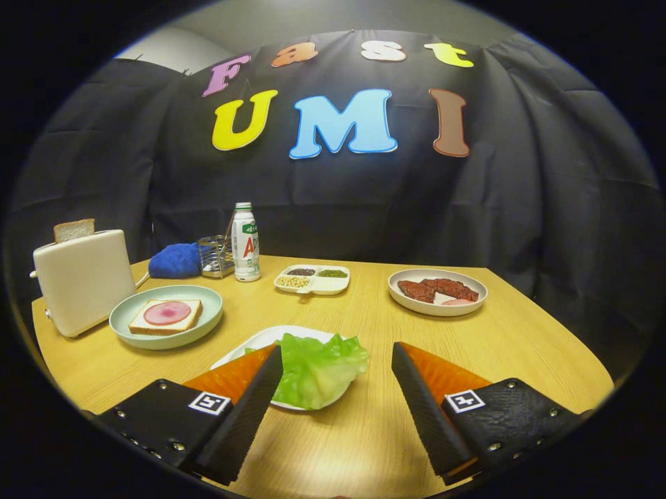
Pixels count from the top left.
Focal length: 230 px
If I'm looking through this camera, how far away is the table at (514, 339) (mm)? 228mm
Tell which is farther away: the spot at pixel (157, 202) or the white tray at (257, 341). the spot at pixel (157, 202)
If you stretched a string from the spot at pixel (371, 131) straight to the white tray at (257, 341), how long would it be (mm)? 700mm
